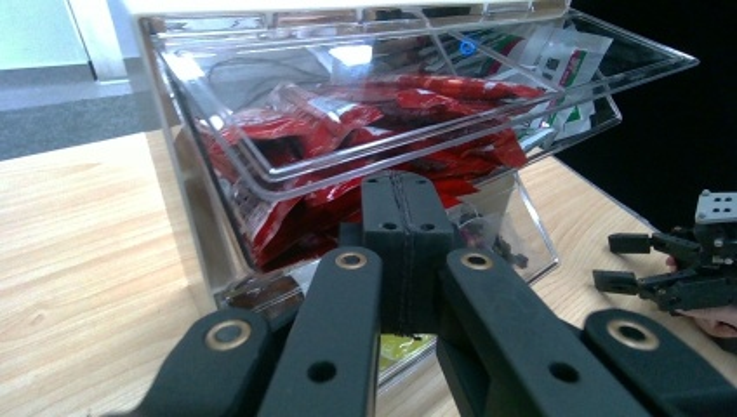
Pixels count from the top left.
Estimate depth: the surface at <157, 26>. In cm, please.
Roughly 13 cm.

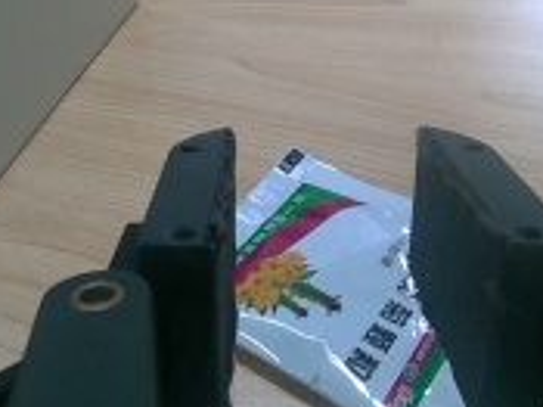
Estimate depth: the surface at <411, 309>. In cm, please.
Roughly 18 cm.

